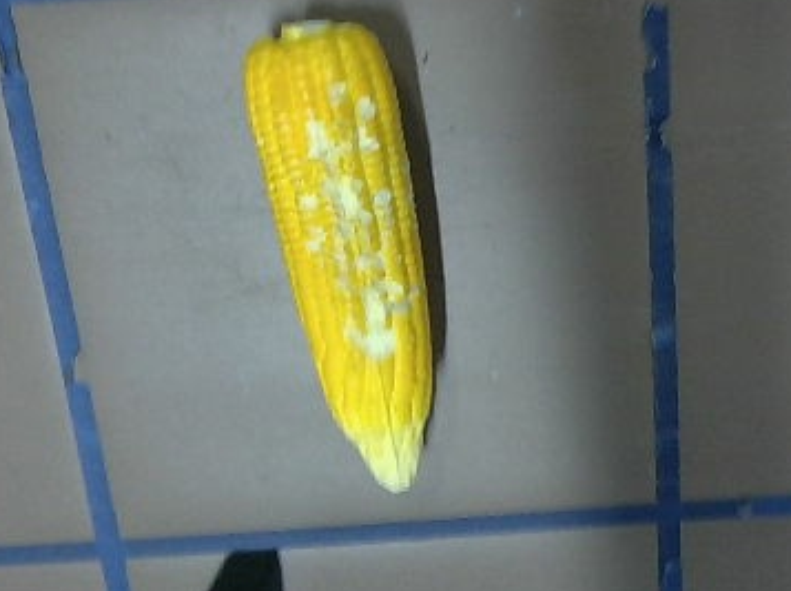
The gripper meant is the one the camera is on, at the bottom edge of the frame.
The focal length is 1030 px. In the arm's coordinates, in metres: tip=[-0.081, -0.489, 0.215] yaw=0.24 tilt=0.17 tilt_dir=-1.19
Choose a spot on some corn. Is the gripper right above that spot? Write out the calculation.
Corn: at (322, 107)
Going straight down, the gripper lands at: (528, 175)
Error right in the picture: about -0.069 m
Error up in the picture: about 0.037 m
Picture right, in the arm's axes = (cos(yaw), sin(yaw)) = (cos(0.24), sin(0.24)) = (0.971, 0.238)
Picture up, in the arm's axes = (-sin(yaw), cos(yaw)) = (-0.238, 0.971)
Move = error right * picture right + error up * picture up = -0.069 * (0.971, 0.238) + 0.037 * (-0.238, 0.971) = (-0.076, 0.020) m
Goal = tip + move = (-0.081, -0.489) + (-0.076, 0.020) = (-0.157, -0.469) m
Length of the move = sqrt((-0.076)^2 + 0.020^2) = 0.079 m
Lined up (within 0.02 m)? 0.079 >= 0.02, so no
